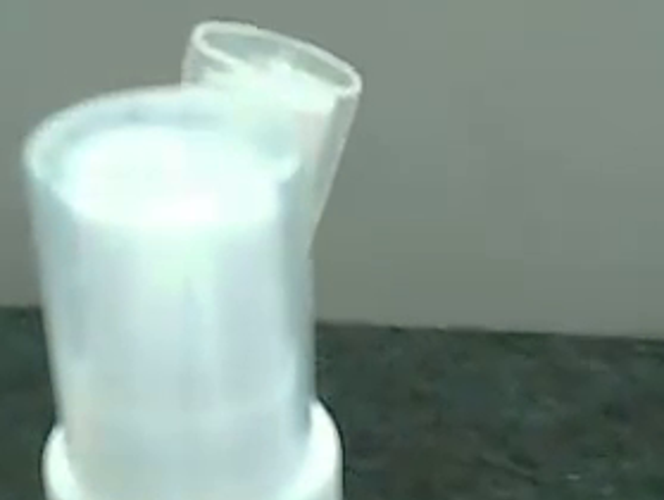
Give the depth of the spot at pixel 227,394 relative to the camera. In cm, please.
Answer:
The depth is 8.6 centimetres.
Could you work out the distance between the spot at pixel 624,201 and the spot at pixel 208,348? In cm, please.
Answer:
About 23.0 centimetres apart.
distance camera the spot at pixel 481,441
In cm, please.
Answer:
About 27.6 centimetres.
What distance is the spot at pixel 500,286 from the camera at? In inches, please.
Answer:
Roughly 12.3 inches from the viewpoint.
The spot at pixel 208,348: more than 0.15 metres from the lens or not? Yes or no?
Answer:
no
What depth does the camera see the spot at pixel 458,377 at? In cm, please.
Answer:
Close to 30.0 centimetres.
